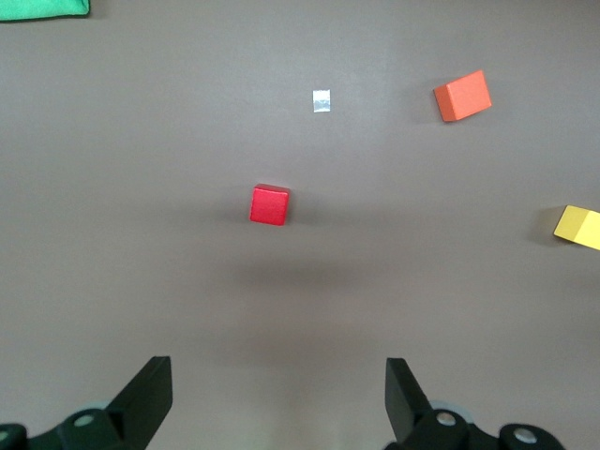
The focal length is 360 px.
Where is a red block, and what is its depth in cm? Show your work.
Position in the image: (269, 204)
Edges: (251, 201), (288, 208)
Apparent size = sqrt((288 - 251)**2 + (208 - 201)**2) = 38 px
Actual size ~ 5.3 cm
Distance from the camera = focal length * actual size / apparent size = 360 * 5.3 / 38 = 50.2 cm
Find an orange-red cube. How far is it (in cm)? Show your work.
Position in the image: (461, 96)
Edges: (456, 80), (470, 115)
Apparent size = sqrt((470 - 456)**2 + (115 - 80)**2) = 38 px
Actual size ~ 5.0 cm
Distance from the camera = focal length * actual size / apparent size = 360 * 5.0 / 38 = 47.4 cm
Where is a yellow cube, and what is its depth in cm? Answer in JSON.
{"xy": [577, 228], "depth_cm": 52.6}
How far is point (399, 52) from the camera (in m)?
0.508
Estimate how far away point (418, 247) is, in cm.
57.7
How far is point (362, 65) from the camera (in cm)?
51.2
